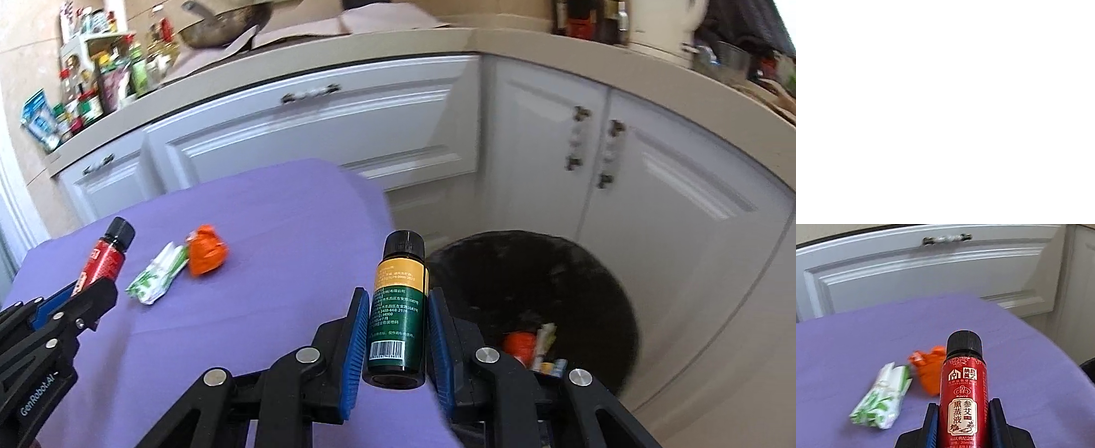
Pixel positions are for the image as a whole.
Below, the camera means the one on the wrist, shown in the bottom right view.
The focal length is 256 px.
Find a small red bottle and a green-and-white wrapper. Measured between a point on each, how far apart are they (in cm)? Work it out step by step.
Small red bottle: at (962, 404), depth ≈ 10.8 cm
Green-and-white wrapper: at (883, 396), depth ≈ 22.4 cm
Offset across the image ≈ 7.7 cm
Depth offset = 22.4 − 10.8 = 11.6 cm
Straight-line distance = √(offset across the image² + depth offset²) = √(7.7² + 11.6²) = 13.9 cm
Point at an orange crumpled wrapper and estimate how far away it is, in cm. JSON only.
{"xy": [928, 370], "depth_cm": 24.9}
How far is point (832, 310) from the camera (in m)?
0.565
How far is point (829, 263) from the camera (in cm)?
50.0
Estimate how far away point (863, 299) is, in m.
0.581
